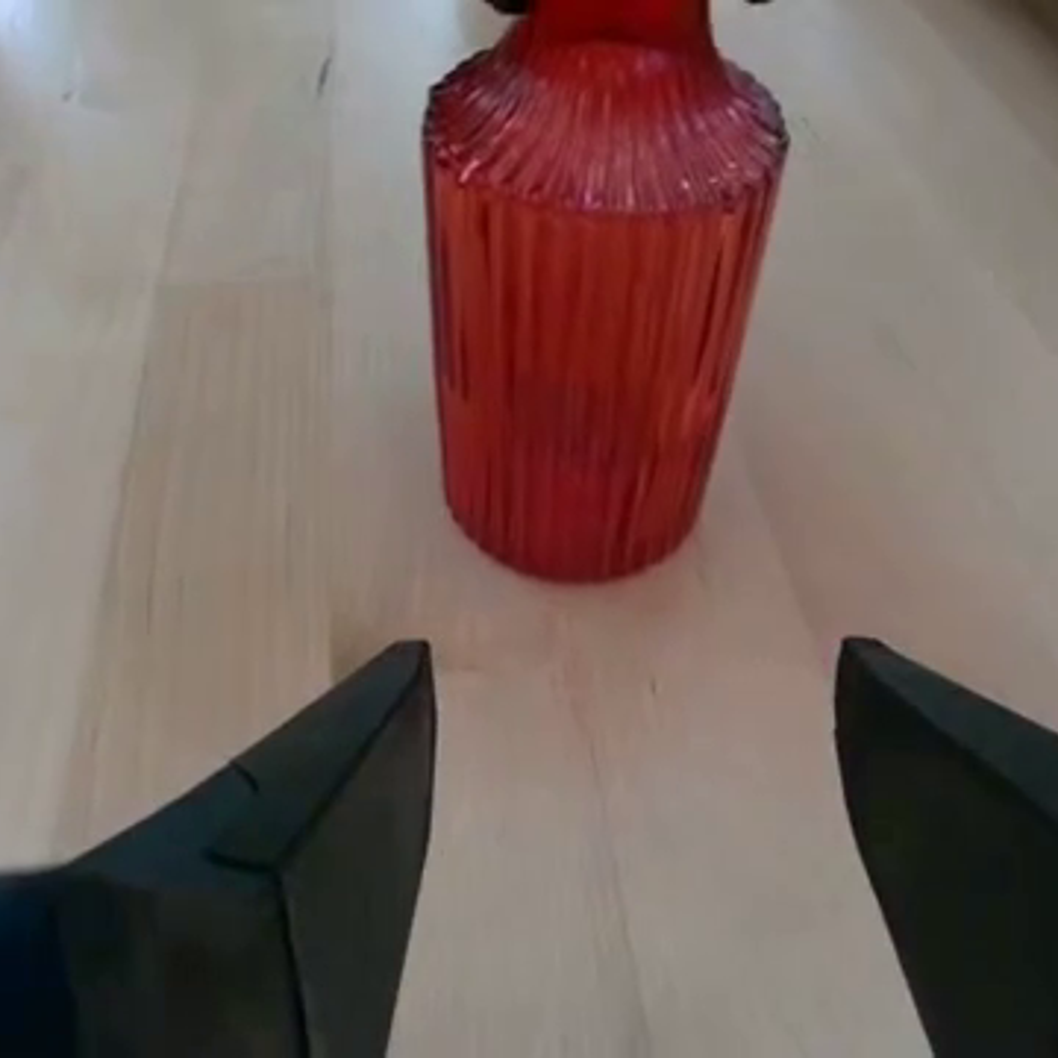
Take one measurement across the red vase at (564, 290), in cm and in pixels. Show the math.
True span ≈ 5.4 cm
Endpoints: (433, 290), (750, 290)
Span in pixels = 750 - 433 = 317 px
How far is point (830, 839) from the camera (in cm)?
16.3
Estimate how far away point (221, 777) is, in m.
0.072
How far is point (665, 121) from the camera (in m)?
0.144
